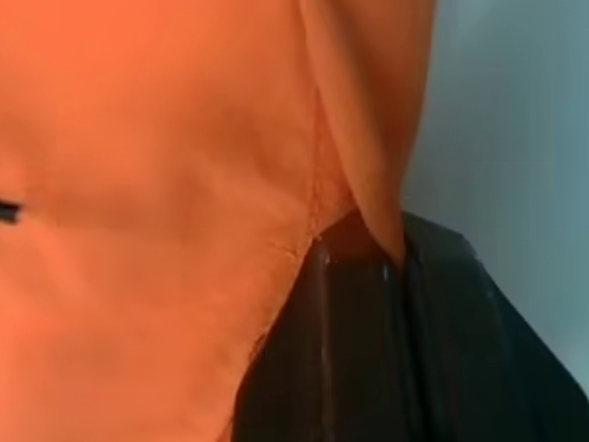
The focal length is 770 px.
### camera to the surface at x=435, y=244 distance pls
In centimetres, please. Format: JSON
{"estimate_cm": 7.7}

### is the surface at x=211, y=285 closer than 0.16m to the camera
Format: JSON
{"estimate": true}

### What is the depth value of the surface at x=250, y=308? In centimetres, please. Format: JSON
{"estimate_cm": 10.2}

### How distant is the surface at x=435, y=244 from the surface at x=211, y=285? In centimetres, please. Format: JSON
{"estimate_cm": 3.8}

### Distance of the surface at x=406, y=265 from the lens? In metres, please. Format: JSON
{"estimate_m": 0.076}

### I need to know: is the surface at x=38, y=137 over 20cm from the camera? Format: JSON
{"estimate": false}

